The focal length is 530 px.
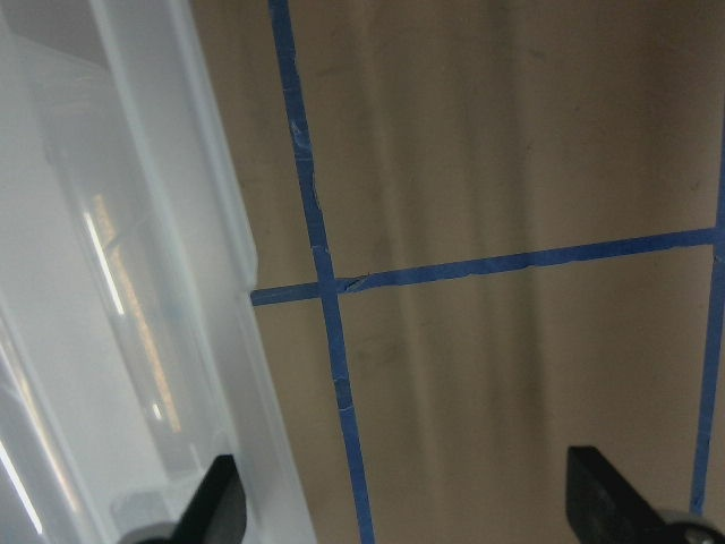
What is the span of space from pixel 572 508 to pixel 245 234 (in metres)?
0.218

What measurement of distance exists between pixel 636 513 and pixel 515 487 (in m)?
0.276

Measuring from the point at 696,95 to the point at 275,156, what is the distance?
0.232m

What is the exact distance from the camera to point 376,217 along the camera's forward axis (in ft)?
0.986

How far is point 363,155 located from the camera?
29.0cm

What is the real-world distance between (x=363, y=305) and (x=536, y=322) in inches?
4.24

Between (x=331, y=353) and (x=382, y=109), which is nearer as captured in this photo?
(x=382, y=109)

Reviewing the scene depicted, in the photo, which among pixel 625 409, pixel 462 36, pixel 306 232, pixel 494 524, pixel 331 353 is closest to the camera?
pixel 462 36

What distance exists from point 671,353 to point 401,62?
24.6cm

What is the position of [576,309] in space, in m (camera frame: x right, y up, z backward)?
(0.129, -0.023, -0.323)

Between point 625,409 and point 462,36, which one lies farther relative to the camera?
point 625,409

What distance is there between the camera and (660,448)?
14.09 inches

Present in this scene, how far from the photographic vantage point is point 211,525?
113 millimetres

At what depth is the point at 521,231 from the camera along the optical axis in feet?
1.006

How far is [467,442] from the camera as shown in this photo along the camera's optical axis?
35.1 centimetres

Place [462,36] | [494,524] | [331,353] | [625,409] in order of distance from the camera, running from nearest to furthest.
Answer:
[462,36] → [331,353] → [625,409] → [494,524]

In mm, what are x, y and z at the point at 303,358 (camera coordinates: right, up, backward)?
(-38, -54, -326)

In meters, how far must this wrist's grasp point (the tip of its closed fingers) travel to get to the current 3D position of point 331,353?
0.169

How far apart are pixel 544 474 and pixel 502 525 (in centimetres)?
5.0

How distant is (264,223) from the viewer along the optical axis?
0.299 meters

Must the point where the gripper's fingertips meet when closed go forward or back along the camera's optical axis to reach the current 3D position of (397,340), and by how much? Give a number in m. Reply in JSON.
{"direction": "forward", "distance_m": 0.165}

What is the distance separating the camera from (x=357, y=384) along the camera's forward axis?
1.095 feet

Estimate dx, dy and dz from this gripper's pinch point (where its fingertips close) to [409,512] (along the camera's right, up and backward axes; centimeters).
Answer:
(1.9, -11.0, -20.7)

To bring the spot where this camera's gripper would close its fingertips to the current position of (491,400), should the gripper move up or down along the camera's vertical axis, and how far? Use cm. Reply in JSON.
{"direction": "down", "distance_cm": 2.6}

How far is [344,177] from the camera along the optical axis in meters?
0.293

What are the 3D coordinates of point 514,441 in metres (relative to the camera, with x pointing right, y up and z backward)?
(0.100, -0.113, -0.352)
